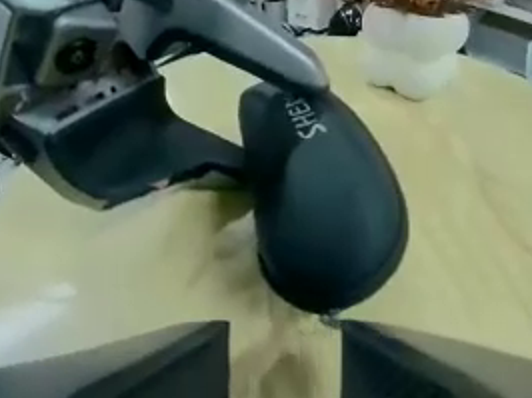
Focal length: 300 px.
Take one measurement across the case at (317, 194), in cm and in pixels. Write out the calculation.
Physical span ≈ 5.9 cm
Opposite edges: (254, 205), (398, 182)
Span in the image = √((398 - 254)² + (205 - 182)²) = 146 px
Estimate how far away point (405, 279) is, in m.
0.138
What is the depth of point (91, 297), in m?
0.135
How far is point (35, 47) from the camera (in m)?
0.082
